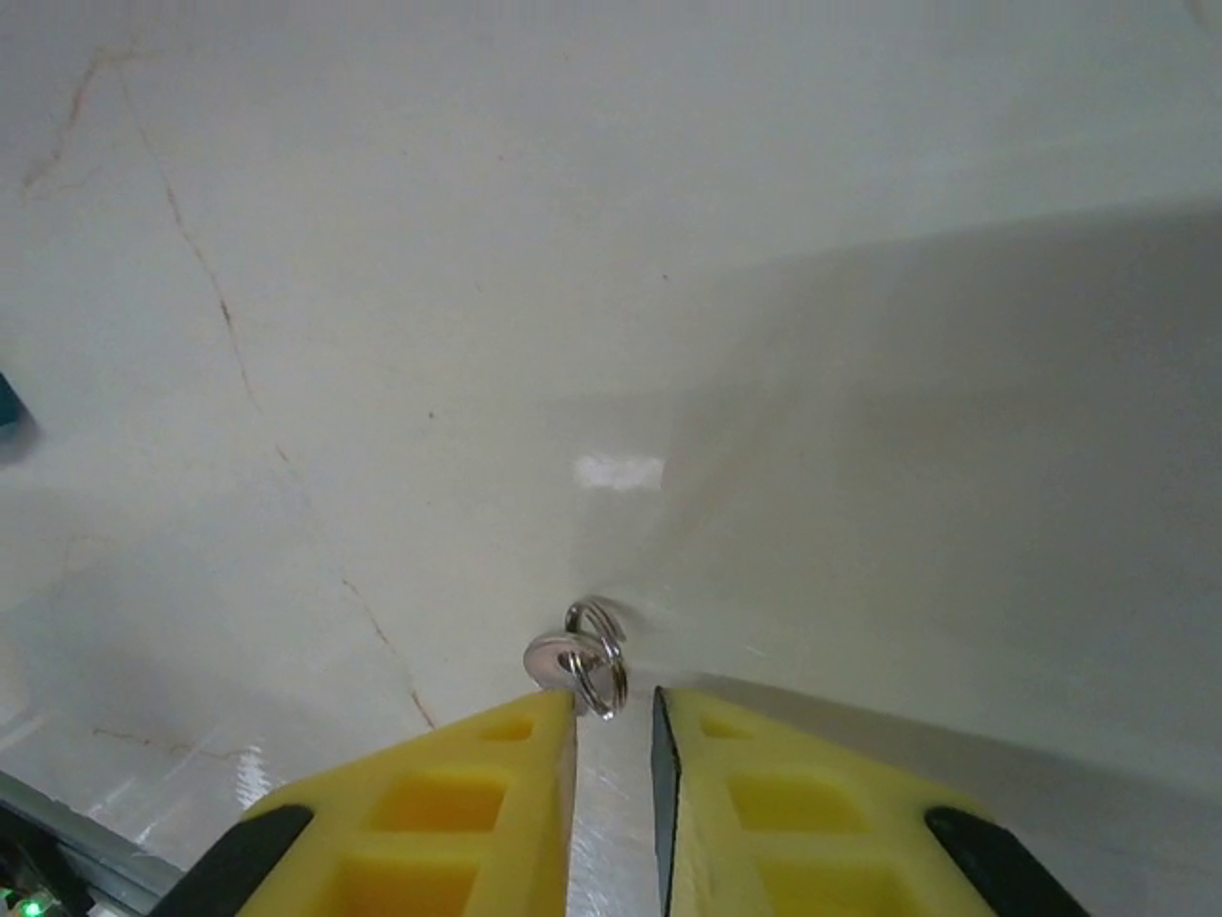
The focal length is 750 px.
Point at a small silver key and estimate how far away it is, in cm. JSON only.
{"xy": [558, 663], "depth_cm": 10.7}
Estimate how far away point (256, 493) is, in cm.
12.8
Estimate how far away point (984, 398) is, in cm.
6.5
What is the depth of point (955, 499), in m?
0.071
